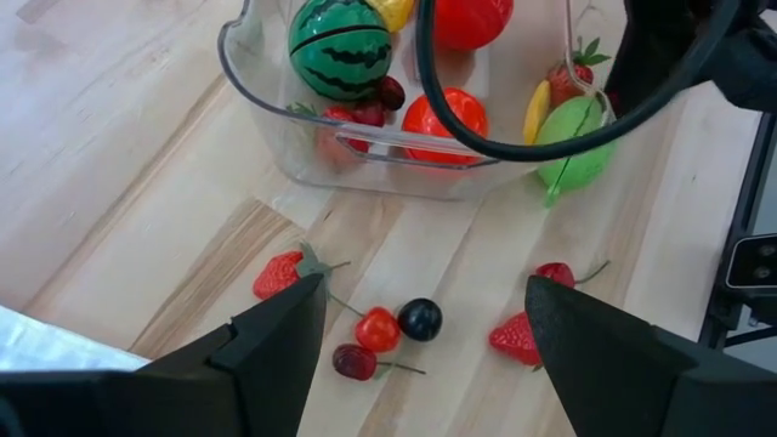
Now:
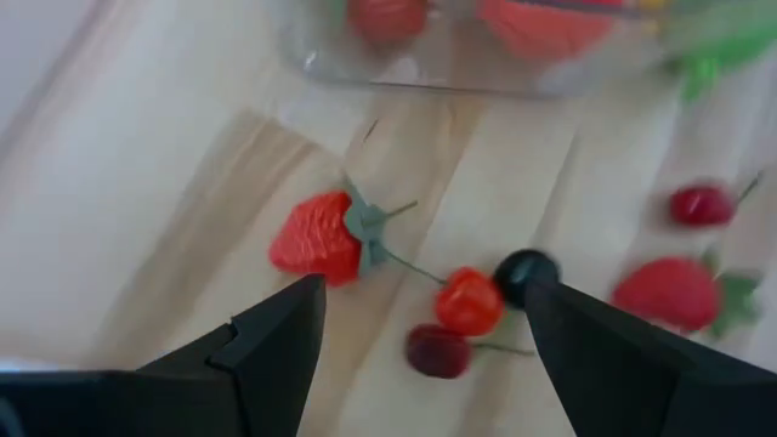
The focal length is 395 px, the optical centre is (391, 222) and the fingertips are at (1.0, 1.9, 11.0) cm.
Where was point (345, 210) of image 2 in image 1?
[297, 262]
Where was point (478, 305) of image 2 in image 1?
[383, 332]
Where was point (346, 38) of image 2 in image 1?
[317, 161]
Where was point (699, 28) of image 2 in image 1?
[544, 168]
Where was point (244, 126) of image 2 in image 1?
[249, 207]
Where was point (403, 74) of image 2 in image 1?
[352, 182]
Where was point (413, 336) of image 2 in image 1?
[339, 350]
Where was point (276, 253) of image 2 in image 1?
[256, 287]
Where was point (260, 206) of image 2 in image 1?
[251, 257]
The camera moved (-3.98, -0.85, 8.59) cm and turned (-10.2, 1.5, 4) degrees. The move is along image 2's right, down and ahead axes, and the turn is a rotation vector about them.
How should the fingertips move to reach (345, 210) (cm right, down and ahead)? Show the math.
Same point in image 1: (297, 262)
Lens distortion: small
Corrected for the turn = (297, 262) rotated by (10.2, -1.5, -4) degrees = (287, 198)
Shift in x = 287 − 345 = -58 px
Pixels from centre = 287 − 391 = -104 px
Depth = (focal length × move right − pixels from centre × move ahead) / shift = (395 × (-3.98) − (-104) × 8.59) / (-58) = (-1572.1 − (-893.36)) / (-58) = -678.74 / (-58) = 11.7 cm
Right of the camera = (x − centre x) × depth / focal length = (345 − 391) × 11.7 / 395 = -1.4 cm
Down from the camera = (y − centre y) × depth / focal length = (210 − 222) × 11.7 / 395 = -0.4 cm
From the fingertips = (right, down, depth) − fingertips = (-1.4, -0.4, 11.7) − (1.0, 1.9, 11.0) = (-2.4, -2.3, 0.7) cm
Would the fingertips close on that exact spot? no
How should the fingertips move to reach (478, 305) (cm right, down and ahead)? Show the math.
Same point in image 1: (383, 332)
Lens distortion: small
Corrected for the turn = (383, 332) rotated by (10.2, -1.5, -4) degrees = (378, 260)
Shift in x = 378 − 478 = -100 px
Pixels from centre = 378 − 391 = -13 px
Depth = (focal length × move right − pixels from centre × move ahead) / shift = (395 × (-3.98) − (-13) × 8.59) / (-100) = (-1572.1 − (-111.67)) / (-100) = -1460.43 / (-100) = 14.6 cm
Right of the camera = (x − centre x) × depth / focal length = (478 − 391) × 14.6 / 395 = 3.2 cm
Down from the camera = (y − centre y) × depth / focal length = (305 − 222) × 14.6 / 395 = 3.1 cm
From the fingertips = (right, down, depth) − fingertips = (3.2, 3.1, 14.6) − (1.0, 1.9, 11.0) = (2.2, 1.2, 3.6) cm
Would the fingertips close on that exact spot? no
